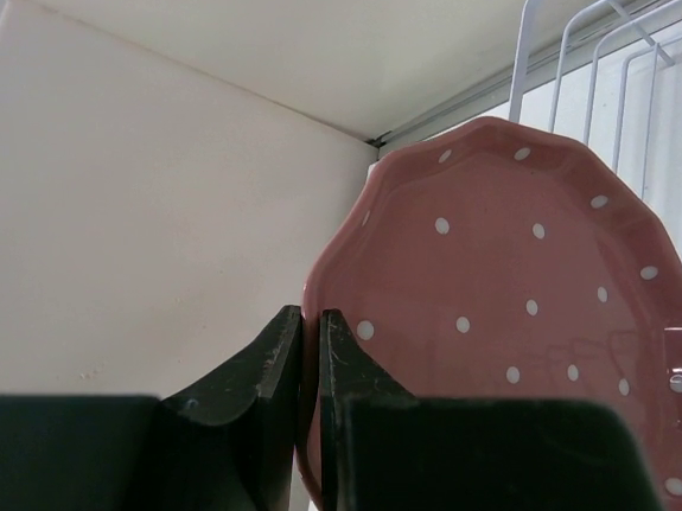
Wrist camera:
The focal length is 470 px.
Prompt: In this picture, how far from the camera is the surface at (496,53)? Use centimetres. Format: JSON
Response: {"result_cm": 50.6}

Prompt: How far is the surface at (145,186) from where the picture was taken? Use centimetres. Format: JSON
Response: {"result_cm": 59.9}

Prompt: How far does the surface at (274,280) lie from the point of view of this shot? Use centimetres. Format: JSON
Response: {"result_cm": 67.7}

